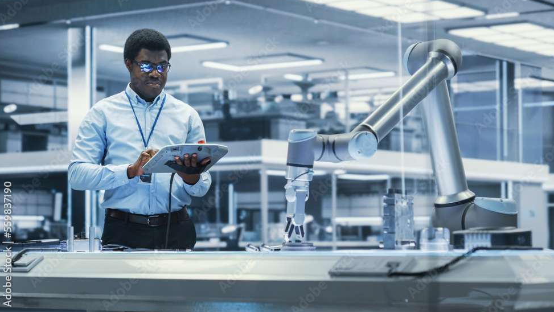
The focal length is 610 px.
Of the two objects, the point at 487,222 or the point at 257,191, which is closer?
the point at 487,222

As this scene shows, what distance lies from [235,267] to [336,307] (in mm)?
217

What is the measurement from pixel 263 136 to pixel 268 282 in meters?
5.94

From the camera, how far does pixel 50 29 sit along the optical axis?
7.48 meters

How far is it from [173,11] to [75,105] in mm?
1581

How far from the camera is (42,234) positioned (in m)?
7.36

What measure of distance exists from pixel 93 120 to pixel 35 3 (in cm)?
543

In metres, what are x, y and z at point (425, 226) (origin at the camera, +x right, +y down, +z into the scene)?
(0.32, 0.15, 1.29)

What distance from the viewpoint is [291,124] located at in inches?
286

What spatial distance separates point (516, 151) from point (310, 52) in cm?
608

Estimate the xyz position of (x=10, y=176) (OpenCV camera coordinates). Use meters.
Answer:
(-3.41, 0.27, 7.82)

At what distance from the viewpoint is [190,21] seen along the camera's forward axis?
24.8 feet

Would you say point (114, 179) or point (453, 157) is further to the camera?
point (114, 179)

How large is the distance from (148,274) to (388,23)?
6937 mm

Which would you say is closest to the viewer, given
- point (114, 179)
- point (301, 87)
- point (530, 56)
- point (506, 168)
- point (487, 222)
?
point (487, 222)

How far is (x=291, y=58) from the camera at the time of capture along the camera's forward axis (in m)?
9.01

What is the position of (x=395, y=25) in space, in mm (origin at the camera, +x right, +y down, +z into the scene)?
(1526, -1676, 7843)

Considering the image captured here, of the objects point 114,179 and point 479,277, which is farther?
point 114,179

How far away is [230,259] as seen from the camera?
1180 millimetres

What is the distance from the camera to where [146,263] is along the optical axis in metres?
1.23

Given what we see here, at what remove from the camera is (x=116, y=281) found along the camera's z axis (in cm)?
122

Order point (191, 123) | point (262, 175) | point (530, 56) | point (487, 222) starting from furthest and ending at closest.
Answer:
point (262, 175) > point (530, 56) > point (191, 123) > point (487, 222)

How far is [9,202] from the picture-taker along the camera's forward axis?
1.78m
